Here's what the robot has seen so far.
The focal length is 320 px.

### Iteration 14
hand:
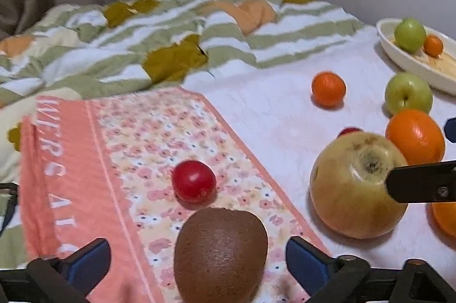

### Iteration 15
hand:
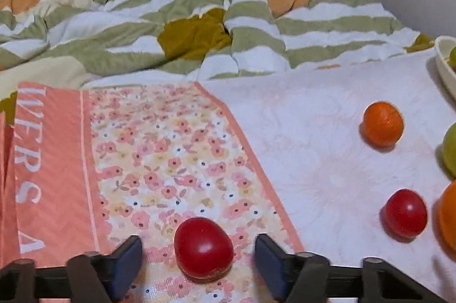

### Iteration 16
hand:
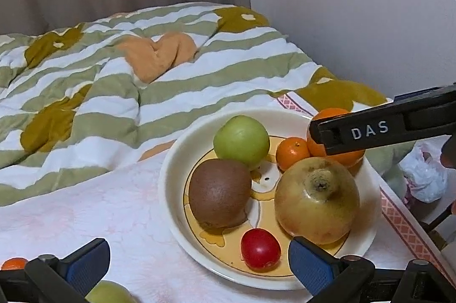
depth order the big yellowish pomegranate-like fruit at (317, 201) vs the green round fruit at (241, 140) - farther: the green round fruit
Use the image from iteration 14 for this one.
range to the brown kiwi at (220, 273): 157 millimeters
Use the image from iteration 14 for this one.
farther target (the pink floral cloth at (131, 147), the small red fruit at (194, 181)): the pink floral cloth
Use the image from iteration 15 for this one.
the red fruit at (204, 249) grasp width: 31 millimeters
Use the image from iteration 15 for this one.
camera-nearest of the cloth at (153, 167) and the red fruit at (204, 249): the red fruit
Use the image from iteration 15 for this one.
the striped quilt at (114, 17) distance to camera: 646 millimeters
